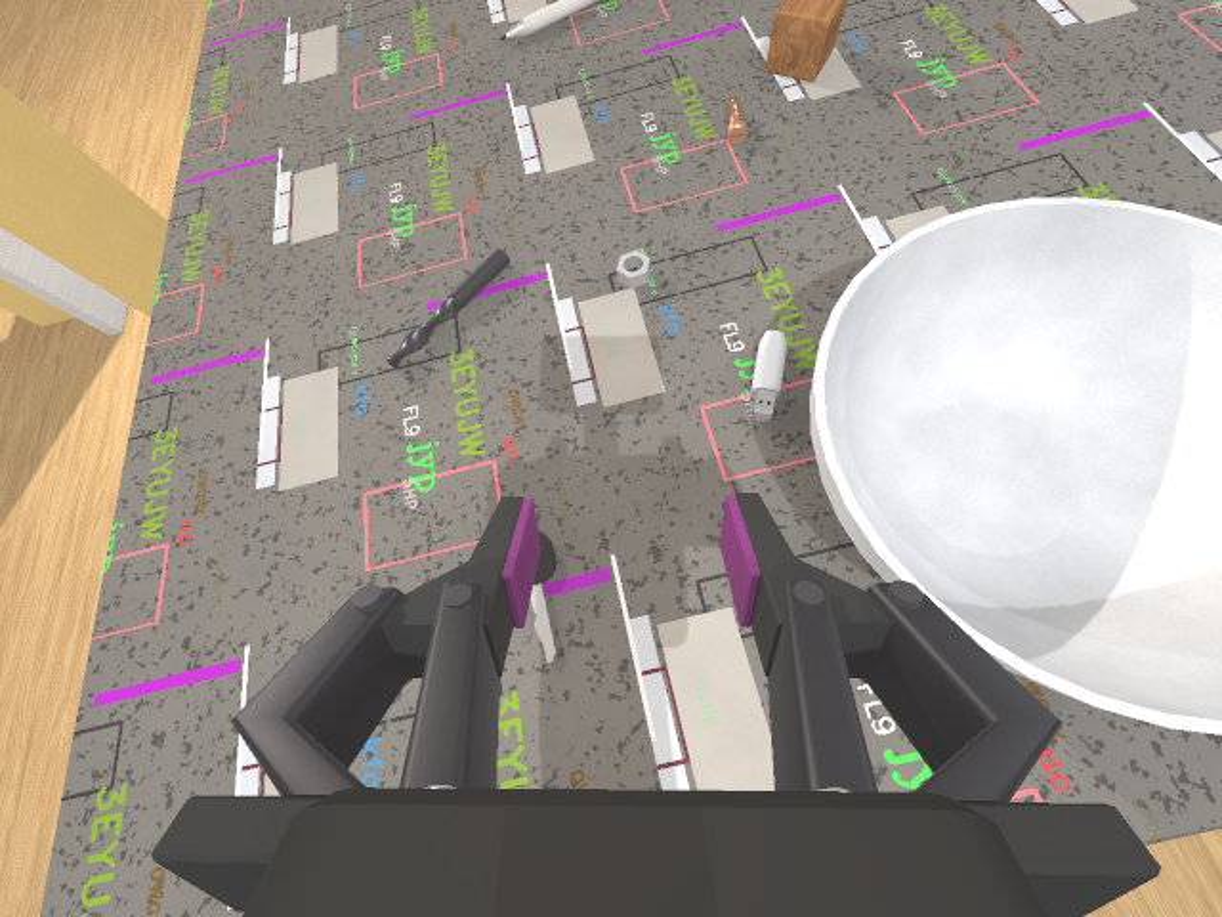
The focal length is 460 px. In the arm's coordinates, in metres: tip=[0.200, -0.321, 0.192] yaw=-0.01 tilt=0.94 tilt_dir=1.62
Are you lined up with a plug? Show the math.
Plug: pixel (768, 373)
Going straight down, the gripper lands at: (647, 570)
Offset right in the picture ≈ 0.058 m
Offset up in the picture ≈ 0.085 m
Picture right, in the arm's axes = (cos(yaw), sin(yaw)) = (cos(-0.01), sin(-0.01)) = (1.000, -0.010)
Picture up, in the arm's axes = (-sin(yaw), cos(yaw)) = (0.010, 1.000)
Move = offset right · picture right + offset up · picture up = 0.058 · (1.000, -0.010) + 0.085 · (0.010, 1.000) = (0.059, 0.084) m
New position = tip + move = (0.200, -0.321) + (0.059, 0.084) = (0.259, -0.237) m
Length of the move = √(0.059² + 0.084²) = 0.103 m
Lined up (within 0.02 m)? 0.103 ≥ 0.02, so no
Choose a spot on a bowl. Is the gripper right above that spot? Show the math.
Bowl: pixel (1043, 442)
Going straight down, the gripper lands at: (647, 570)
Offset right in the picture ≈ 0.166 m
Offset up in the picture ≈ 0.049 m
Picture right, in the arm's axes = (cos(yaw), sin(yaw)) = (cos(-0.01), sin(-0.01)) = (1.000, -0.010)
Picture up, in the arm's axes = (-sin(yaw), cos(yaw)) = (0.010, 1.000)
Move = offset right · picture right + offset up · picture up = 0.166 · (1.000, -0.010) + 0.049 · (0.010, 1.000) = (0.166, 0.047) m
New position = tip + move = (0.200, -0.321) + (0.166, 0.047) = (0.366, -0.274) m
Length of the move = √(0.166² + 0.047²) = 0.173 m
Lined up (within 0.02 m)? 0.173 ≥ 0.02, so no
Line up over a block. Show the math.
Block: pixel (802, 37)
Going straight down, the gripper lands at: (647, 570)
Offset right in the picture ≈ 0.102 m
Offset up in the picture ≈ 0.300 m
Picture right, in the arm's axes = (cos(yaw), sin(yaw)) = (cos(-0.01), sin(-0.01)) = (1.000, -0.010)
Picture up, in the arm's axes = (-sin(yaw), cos(yaw)) = (0.010, 1.000)
Move = offset right · picture right + offset up · picture up = 0.102 · (1.000, -0.010) + 0.300 · (0.010, 1.000) = (0.105, 0.299) m
New position = tip + move = (0.200, -0.321) + (0.105, 0.299) = (0.305, -0.022) m
Length of the move = √(0.105² + 0.299²) = 0.317 m
Already lined up (within 0.02 m)? 0.317 ≥ 0.02, so no
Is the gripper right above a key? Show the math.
Key: pixel (539, 597)
Going straight down, the gripper lands at: (647, 570)
Offset right in the picture ≈ -0.046 m
Offset up in the picture ≈ -0.009 m
Picture right, in the arm's axes = (cos(yaw), sin(yaw)) = (cos(-0.01), sin(-0.01)) = (1.000, -0.010)
Picture up, in the arm's axes = (-sin(yaw), cos(yaw)) = (0.010, 1.000)
Move = offset right · picture right + offset up · picture up = -0.046 · (1.000, -0.010) + (-0.009) · (0.010, 1.000) = (-0.046, -0.009) m
New position = tip + move = (0.200, -0.321) + (-0.046, -0.009) = (0.154, -0.330) m
Length of the move = √((-0.046)² + (-0.009)²) = 0.047 m
Lined up (within 0.02 m)? 0.047 ≥ 0.02, so no
